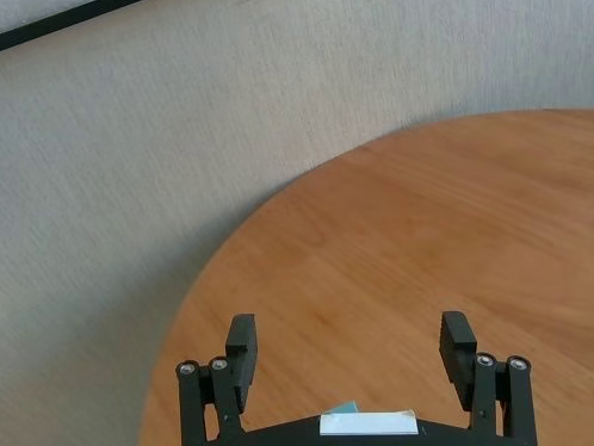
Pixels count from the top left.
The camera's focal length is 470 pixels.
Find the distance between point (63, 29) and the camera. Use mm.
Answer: It's 391 mm away.
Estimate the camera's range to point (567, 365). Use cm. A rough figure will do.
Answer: Roughly 30 cm from the viewpoint.
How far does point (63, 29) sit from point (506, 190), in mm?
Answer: 421 mm
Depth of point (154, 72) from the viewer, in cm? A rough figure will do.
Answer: Its depth is about 44 cm.
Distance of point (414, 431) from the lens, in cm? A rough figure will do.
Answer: Depth: 11 cm.
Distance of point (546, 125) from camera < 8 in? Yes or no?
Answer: no
